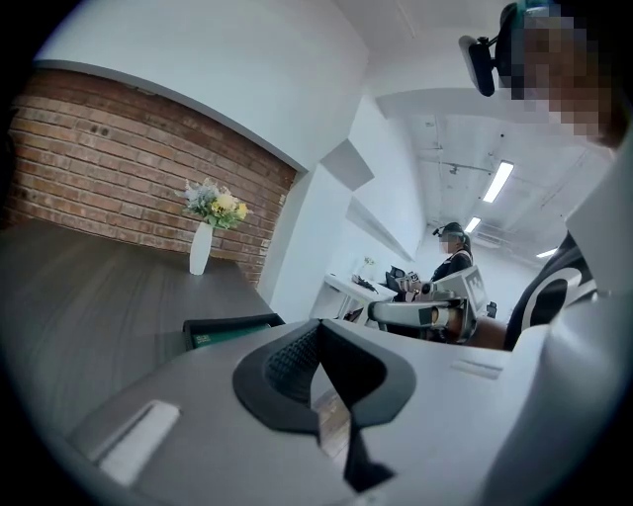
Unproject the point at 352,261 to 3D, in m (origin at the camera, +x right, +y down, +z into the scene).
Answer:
(0.402, 0.109, 1.734)

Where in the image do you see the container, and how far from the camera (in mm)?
(232, 321), 254 mm

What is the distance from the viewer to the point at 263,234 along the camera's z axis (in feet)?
2.937

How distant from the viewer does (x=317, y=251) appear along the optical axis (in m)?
1.010

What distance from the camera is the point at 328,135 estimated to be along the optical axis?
0.757 metres

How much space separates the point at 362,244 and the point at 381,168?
90.2cm

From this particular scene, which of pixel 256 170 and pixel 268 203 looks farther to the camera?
pixel 268 203

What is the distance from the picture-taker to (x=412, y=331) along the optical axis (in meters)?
0.186

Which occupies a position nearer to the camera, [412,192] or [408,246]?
[412,192]

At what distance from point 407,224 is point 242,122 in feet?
9.605

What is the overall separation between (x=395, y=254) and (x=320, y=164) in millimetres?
2692

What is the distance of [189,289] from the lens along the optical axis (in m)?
0.395

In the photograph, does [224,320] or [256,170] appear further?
[256,170]

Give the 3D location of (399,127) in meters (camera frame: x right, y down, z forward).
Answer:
(1.063, -1.647, 1.487)

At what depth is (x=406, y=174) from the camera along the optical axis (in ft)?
6.496

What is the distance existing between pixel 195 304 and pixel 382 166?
1849mm

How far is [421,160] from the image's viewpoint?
2.151 meters

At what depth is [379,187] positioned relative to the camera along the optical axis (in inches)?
57.47
